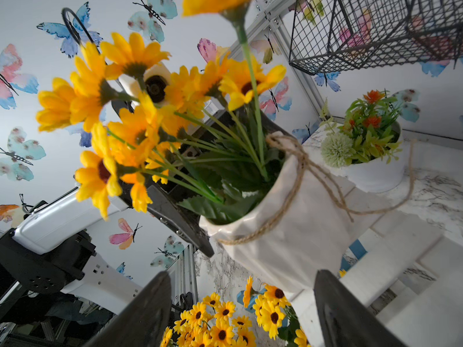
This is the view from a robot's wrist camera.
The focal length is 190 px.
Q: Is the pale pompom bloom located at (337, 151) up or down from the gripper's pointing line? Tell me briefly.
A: It's down.
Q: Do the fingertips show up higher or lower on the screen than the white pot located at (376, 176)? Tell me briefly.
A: In the image, the fingertips appear lower than the white pot located at (376, 176).
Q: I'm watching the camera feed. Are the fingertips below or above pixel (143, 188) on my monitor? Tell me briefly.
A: The fingertips appear below pixel (143, 188) in the picture.
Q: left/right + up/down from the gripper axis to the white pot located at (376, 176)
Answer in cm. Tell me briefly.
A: Move 27.5 cm right and 9.3 cm down.
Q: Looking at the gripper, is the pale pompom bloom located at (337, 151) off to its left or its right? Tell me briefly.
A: Right, as far as I can tell.
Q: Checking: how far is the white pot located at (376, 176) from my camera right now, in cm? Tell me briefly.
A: Looks like 38.9 cm.
